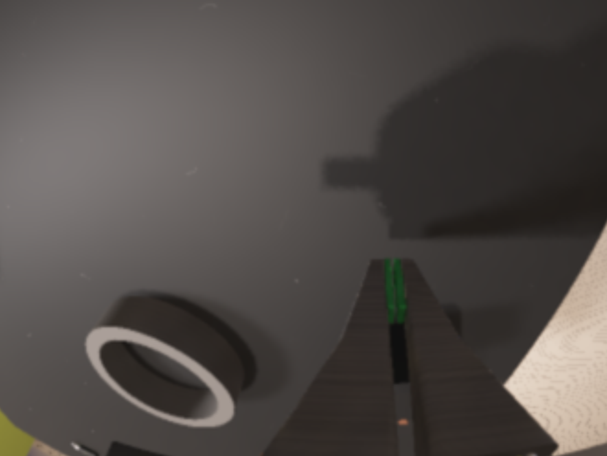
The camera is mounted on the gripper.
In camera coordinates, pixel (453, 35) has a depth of 10.0cm.
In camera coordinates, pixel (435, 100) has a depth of 11.2cm.
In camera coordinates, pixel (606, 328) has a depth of 95.8cm.
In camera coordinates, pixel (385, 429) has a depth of 6.5cm.
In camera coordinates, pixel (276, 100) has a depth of 12.2cm.
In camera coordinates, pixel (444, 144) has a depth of 12.0cm.
